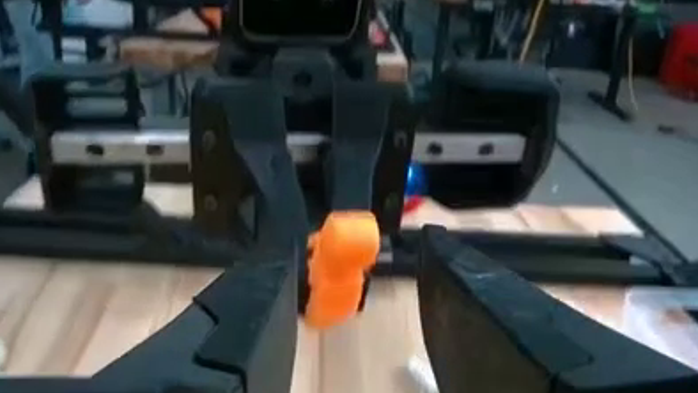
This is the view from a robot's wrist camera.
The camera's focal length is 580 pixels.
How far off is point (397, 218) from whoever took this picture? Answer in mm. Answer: That's 207 mm.
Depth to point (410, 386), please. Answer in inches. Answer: I'd say 17.6 in.
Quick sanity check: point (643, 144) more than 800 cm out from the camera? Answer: no
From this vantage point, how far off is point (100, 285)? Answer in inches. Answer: Looks like 20.8 in.
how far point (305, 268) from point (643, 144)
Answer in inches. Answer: ~165.4 in
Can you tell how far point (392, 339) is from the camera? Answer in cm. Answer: Approximately 49.7 cm.
